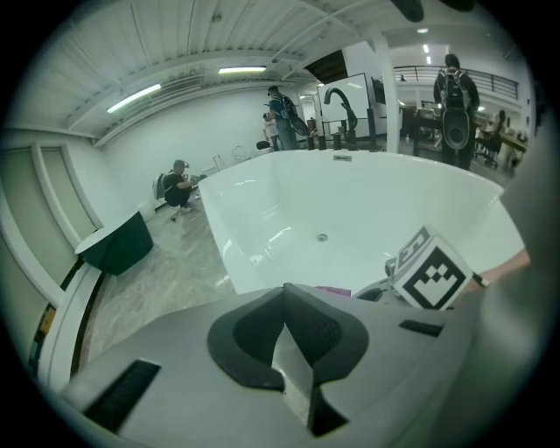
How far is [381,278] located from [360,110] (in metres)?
2.970

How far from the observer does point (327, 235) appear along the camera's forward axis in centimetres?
79.8

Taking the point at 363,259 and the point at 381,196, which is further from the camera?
the point at 363,259

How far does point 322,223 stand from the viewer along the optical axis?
2.813 ft

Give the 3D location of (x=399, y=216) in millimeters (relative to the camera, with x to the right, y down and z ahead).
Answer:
(526, -28, 481)

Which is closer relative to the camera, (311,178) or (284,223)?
(311,178)

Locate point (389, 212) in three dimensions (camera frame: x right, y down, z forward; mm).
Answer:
(495, -49, 512)

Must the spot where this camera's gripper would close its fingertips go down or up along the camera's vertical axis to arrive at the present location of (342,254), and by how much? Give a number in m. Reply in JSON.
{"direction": "down", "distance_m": 0.117}

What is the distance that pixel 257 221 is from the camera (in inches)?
40.37

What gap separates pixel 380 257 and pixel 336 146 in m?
0.637

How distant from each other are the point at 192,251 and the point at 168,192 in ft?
4.803

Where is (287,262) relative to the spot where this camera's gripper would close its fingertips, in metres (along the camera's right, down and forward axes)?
(0.021, 0.161, 0.594)

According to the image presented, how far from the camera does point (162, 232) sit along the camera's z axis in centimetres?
168.8

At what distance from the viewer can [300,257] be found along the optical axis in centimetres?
71.2

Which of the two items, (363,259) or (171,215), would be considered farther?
(171,215)

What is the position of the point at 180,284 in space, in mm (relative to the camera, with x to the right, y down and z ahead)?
(-790, 485, 832)

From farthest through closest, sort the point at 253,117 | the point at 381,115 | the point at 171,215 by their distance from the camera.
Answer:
the point at 253,117, the point at 381,115, the point at 171,215

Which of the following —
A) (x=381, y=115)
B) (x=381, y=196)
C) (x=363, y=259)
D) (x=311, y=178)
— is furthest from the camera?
(x=381, y=115)

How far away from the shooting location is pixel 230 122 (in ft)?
10.441

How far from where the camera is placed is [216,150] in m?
3.318

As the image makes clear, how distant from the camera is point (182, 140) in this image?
272.5 cm

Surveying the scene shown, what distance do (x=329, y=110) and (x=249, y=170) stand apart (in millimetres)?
2797

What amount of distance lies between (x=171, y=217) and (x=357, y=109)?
4.102 metres

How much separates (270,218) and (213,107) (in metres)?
4.067

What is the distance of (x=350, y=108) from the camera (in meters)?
0.469

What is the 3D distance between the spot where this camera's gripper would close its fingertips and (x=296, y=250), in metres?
0.659

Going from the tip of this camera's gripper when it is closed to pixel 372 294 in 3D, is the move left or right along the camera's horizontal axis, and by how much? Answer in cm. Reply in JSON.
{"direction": "right", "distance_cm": 12.7}
